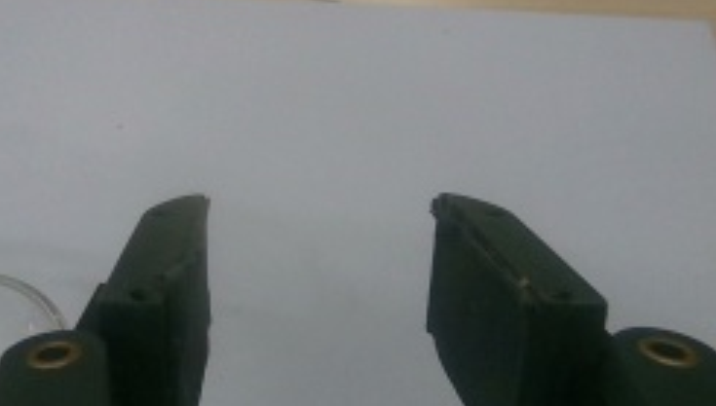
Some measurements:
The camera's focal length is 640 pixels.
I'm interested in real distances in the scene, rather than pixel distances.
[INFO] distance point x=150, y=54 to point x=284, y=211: 142 mm
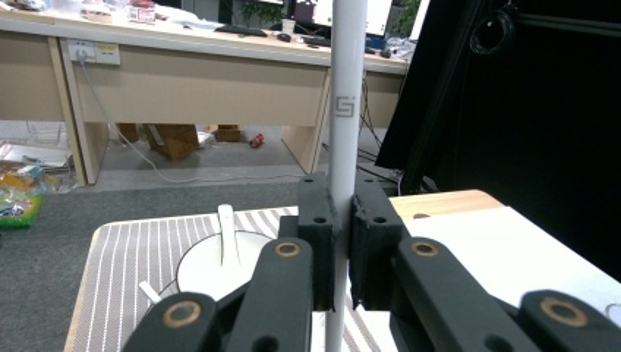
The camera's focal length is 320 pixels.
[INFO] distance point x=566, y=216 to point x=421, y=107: 793 mm
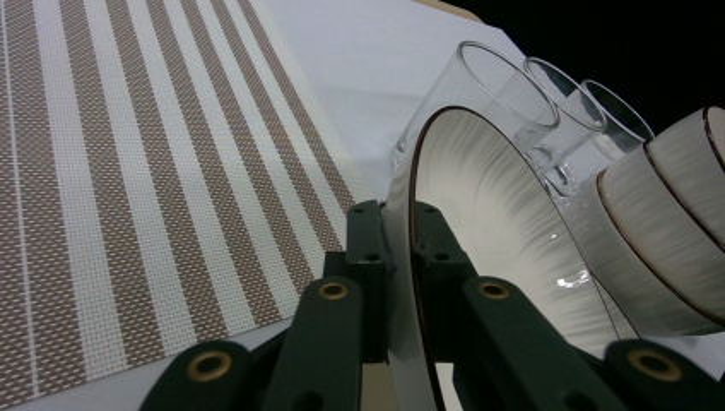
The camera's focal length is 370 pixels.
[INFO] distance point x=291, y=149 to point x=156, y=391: 183 mm
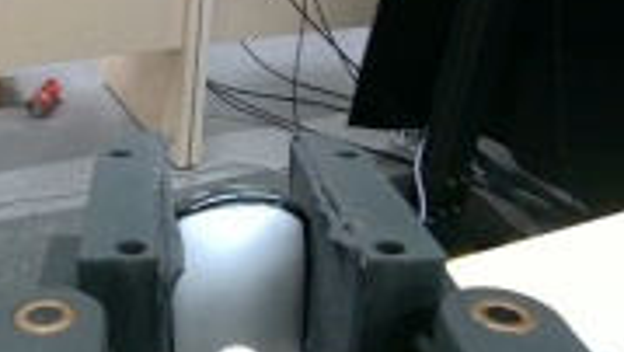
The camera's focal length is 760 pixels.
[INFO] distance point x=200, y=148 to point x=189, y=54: 318 mm
